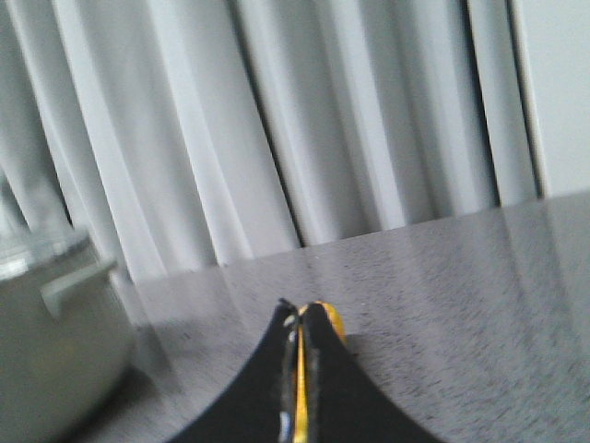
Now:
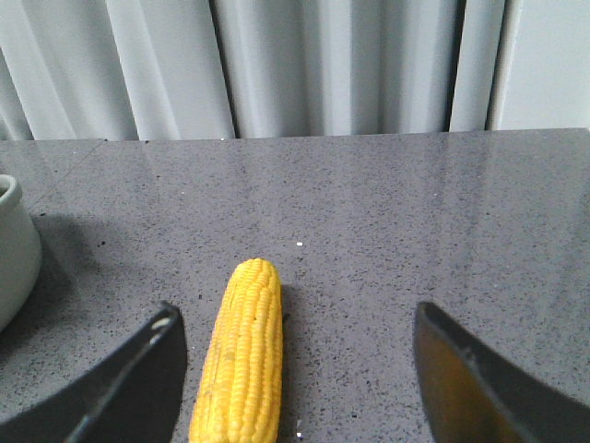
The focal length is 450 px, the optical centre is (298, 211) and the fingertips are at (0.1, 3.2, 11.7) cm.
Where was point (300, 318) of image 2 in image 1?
[368, 355]
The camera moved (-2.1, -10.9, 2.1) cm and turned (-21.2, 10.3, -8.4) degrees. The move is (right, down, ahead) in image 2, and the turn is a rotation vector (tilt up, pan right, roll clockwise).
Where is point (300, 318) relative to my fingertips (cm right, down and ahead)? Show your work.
In image 1: (368, 355)
Lens distortion: small
Without the rotation = (368, 355) rotated by (21.2, -10.3, 8.4) degrees = (276, 186)
Parallax in y = 186 - 318 = -132 px
Pixels from centre = 186 - 211 = -25 px
Depth = (focal length × move down - pixels from centre × move ahead) / parallax = (450 × (-10.9) - (-25) × 2.1) / (-132) = (-4905 - (-52.5)) / (-132) = -4852.5 / (-132) = 36.8 cm
Right of the camera = (x - centre x) × depth / focal length = (300 - 298) × 36.8 / 450 = 0.2 cm
Down from the camera = (y - centre y) × depth / focal length = (318 - 211) × 36.8 / 450 = 8.8 cm
Offset = (right, down, depth) - fingertips = (0.2, 8.8, 36.8) - (0.1, 3.2, 11.7) = (0.1, 5.6, 25.1) cm
Is that point where the fingertips would close? no
